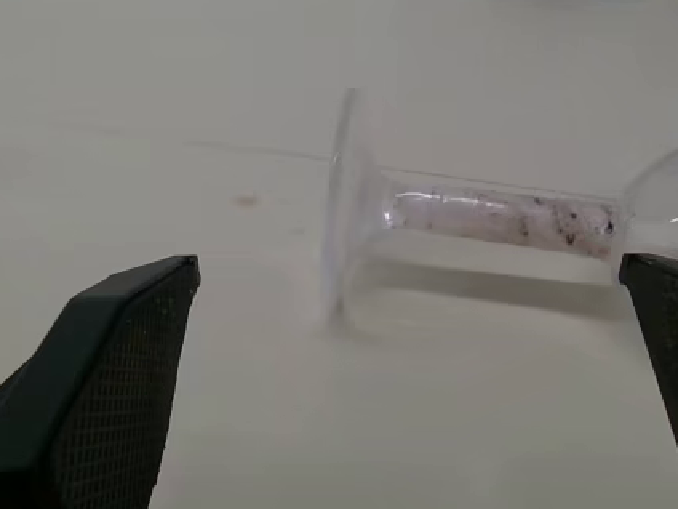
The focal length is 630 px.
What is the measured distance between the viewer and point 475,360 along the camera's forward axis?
7.21 inches

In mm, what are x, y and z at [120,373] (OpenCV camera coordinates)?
(-24, 13, 72)

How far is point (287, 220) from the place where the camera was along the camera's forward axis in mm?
233

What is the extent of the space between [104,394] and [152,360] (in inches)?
0.52

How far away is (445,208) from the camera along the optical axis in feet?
0.68

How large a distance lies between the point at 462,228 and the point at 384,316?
4.0cm

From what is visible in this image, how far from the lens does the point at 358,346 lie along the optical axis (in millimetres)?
186

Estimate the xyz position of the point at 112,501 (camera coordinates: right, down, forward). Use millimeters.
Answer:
(-24, 26, 69)

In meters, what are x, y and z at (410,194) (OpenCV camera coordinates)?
(0.024, -0.021, 0.216)

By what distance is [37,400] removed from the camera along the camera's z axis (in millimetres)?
62

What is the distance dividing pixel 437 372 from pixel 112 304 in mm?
121

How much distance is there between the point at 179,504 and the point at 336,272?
0.303ft

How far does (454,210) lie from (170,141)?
137 millimetres

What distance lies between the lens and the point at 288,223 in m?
0.23

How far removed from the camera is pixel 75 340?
70mm

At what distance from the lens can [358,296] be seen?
201 mm

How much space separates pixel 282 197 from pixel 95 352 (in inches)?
7.12

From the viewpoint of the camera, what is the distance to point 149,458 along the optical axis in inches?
3.13
